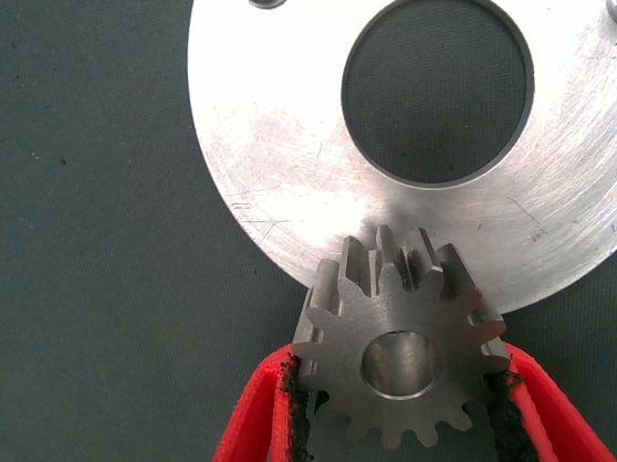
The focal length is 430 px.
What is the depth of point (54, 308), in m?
0.151
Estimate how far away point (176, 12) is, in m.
0.115
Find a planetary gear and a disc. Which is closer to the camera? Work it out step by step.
Planetary gear: pixel (399, 349), depth ≈ 9.1 cm
Disc: pixel (275, 147), depth ≈ 12.3 cm
Compare the depths: 9.1 < 12.3
Closer: planetary gear
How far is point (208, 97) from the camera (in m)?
0.120
